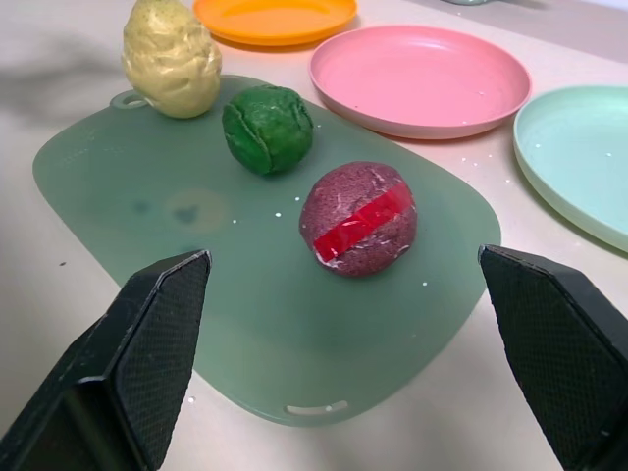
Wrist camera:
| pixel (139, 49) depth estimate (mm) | 266 |
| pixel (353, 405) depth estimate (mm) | 167 |
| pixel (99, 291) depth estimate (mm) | 211 |
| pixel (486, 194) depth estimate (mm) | 257 |
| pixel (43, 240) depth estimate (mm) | 237 |
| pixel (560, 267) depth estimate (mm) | 77 |
